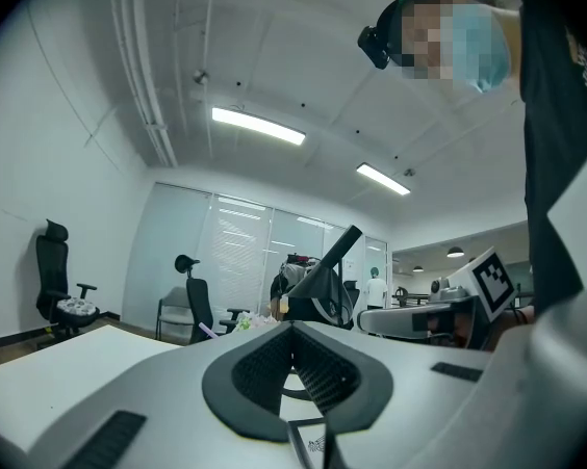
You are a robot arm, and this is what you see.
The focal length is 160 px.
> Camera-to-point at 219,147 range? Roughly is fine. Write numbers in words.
two hundred seventy-five centimetres
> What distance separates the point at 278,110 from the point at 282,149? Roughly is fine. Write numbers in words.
eighty-seven centimetres
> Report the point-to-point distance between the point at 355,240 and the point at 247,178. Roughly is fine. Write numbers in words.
two hundred eighty-three centimetres
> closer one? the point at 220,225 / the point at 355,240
the point at 355,240
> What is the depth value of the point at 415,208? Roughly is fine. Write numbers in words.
three hundred forty-four centimetres
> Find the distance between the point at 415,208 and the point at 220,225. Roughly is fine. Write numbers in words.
four hundred forty-five centimetres
